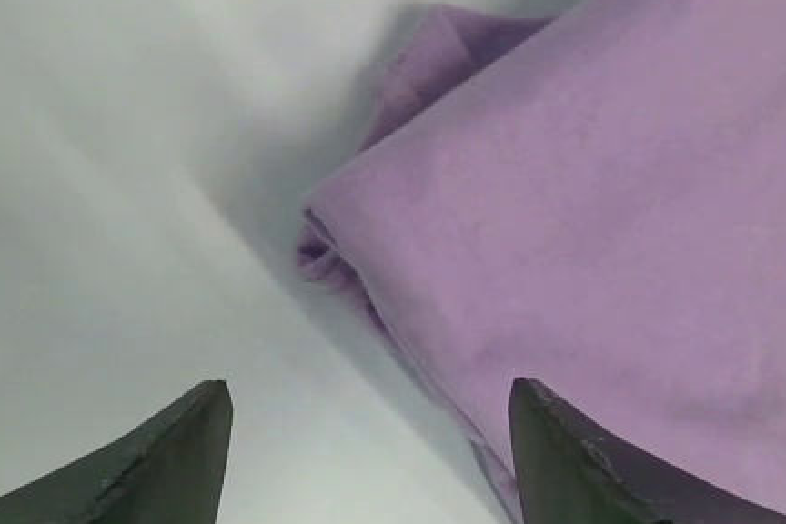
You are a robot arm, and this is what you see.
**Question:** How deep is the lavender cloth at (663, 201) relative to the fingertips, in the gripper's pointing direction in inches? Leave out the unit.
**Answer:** 3.1

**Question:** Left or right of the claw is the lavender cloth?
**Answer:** right

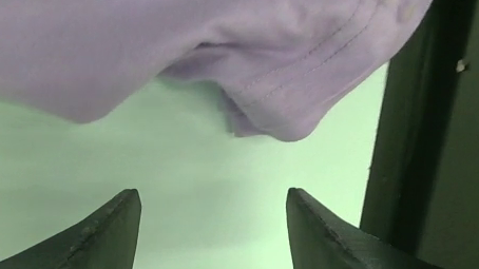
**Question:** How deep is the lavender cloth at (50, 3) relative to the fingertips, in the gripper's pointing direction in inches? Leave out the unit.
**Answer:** 2.1

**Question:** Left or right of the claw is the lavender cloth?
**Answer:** left

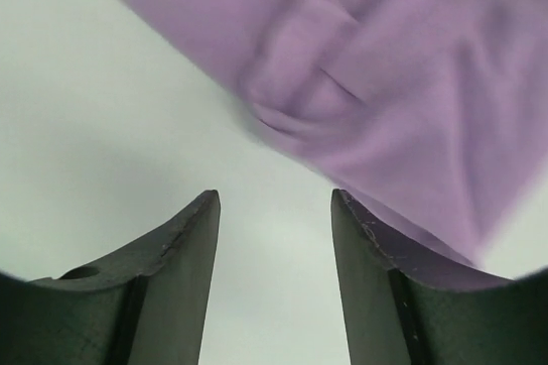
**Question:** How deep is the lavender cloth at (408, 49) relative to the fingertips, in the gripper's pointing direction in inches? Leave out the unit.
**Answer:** 5.5

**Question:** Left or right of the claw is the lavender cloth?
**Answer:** right

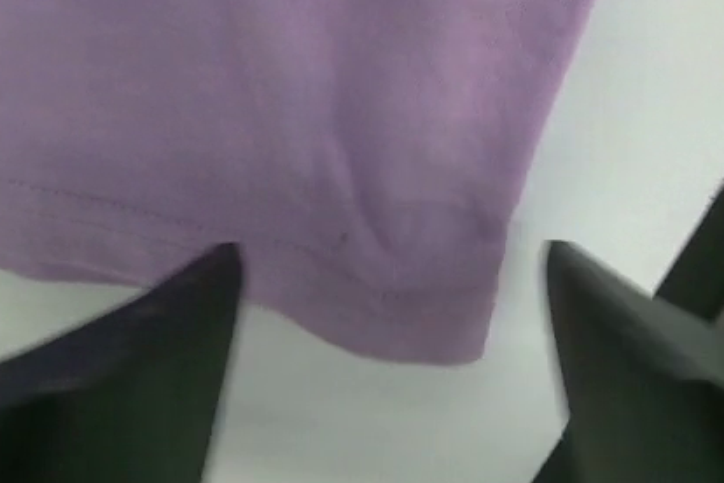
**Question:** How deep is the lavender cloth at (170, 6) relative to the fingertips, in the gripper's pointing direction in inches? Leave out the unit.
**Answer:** 1.0

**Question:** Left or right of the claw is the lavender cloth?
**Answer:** left

